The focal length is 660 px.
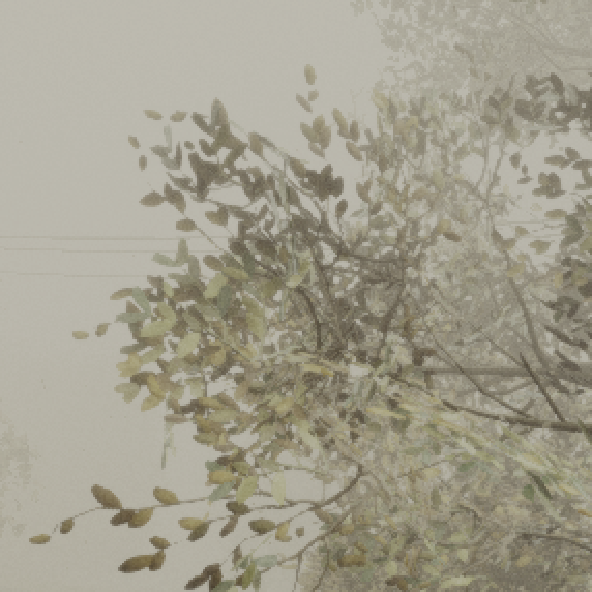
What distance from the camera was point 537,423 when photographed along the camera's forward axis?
4.47 m

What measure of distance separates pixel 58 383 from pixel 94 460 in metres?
8.38

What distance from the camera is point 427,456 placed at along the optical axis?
365cm

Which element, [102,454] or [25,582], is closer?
[25,582]

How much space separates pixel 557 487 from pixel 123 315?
2535 millimetres

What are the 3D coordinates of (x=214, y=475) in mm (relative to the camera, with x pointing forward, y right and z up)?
(3654, -438, -1002)

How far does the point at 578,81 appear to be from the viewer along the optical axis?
1240 cm

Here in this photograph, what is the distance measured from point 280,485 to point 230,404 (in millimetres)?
564

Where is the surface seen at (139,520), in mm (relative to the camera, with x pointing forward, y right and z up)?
(3456, -796, -1178)

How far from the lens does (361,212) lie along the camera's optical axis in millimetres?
5972

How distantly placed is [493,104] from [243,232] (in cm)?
274
